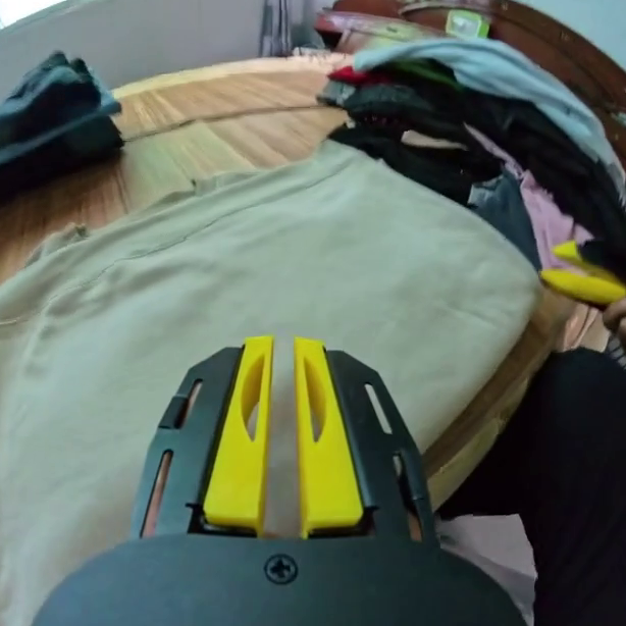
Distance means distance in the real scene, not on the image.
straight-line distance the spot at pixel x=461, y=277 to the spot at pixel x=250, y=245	0.231 m.
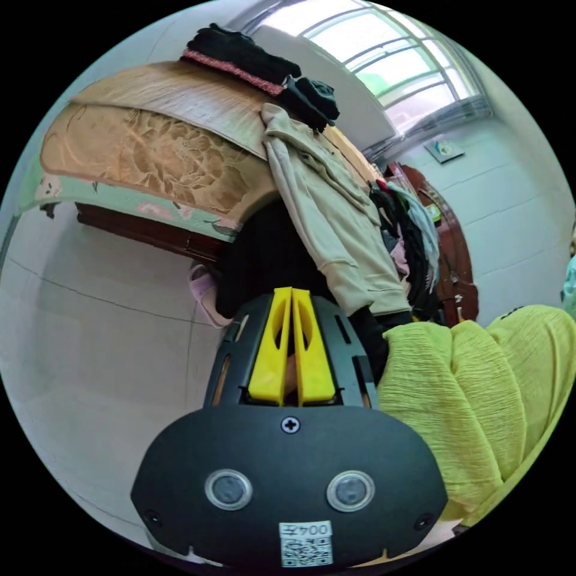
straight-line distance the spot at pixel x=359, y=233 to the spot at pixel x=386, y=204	0.800 m.
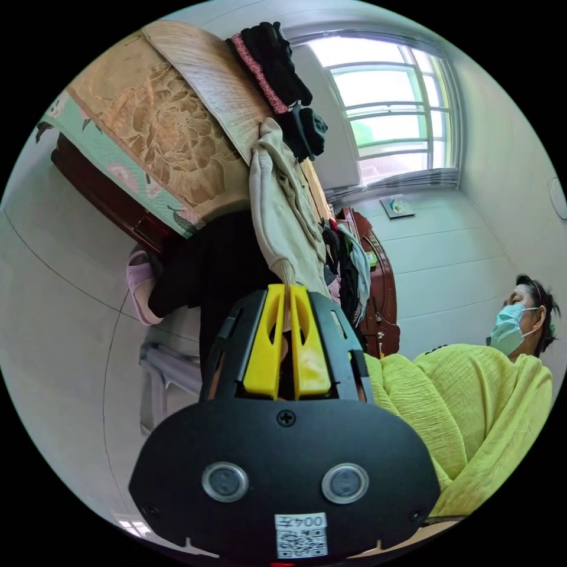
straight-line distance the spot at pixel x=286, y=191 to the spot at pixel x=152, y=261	0.641 m.
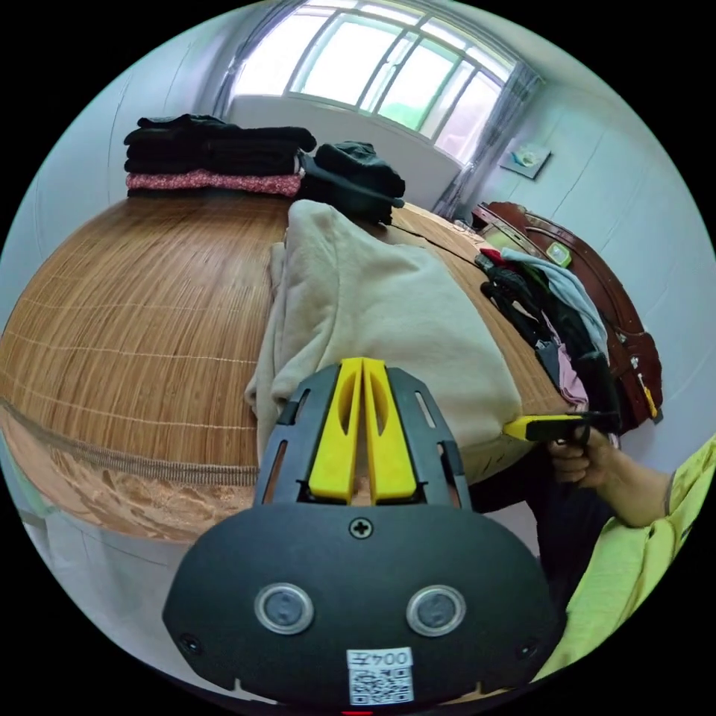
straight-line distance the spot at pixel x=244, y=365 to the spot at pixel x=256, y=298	0.120 m.
